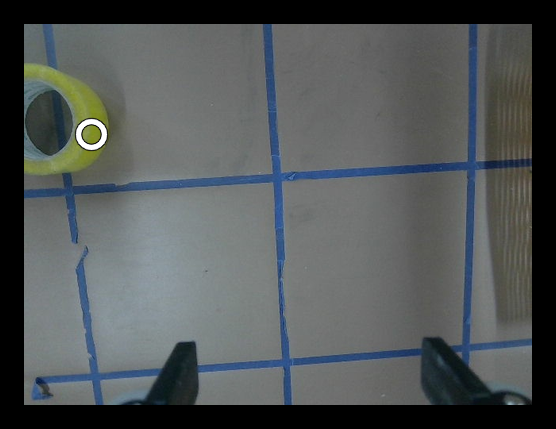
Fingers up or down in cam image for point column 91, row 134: up
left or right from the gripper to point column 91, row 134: left
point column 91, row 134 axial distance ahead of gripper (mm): 233
